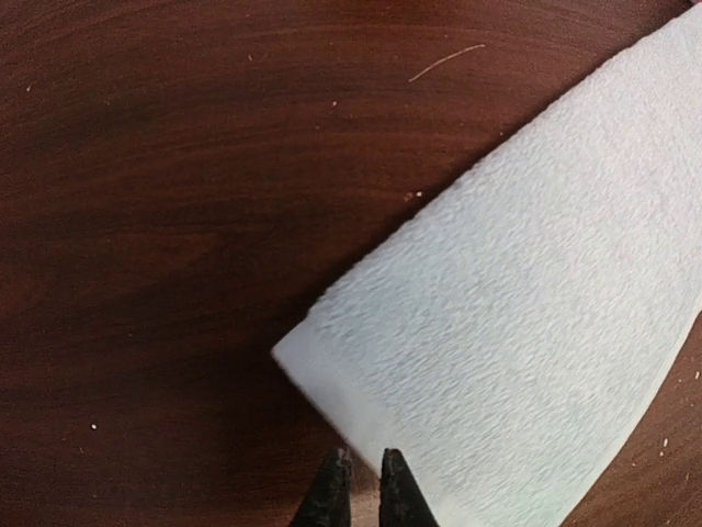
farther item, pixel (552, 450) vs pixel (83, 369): pixel (552, 450)
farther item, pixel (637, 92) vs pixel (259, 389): pixel (637, 92)
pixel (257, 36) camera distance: 14.1 centimeters
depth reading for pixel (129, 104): 12.8 centimeters
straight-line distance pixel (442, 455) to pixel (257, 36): 19.6 centimeters
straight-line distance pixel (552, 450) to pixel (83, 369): 20.0 centimeters
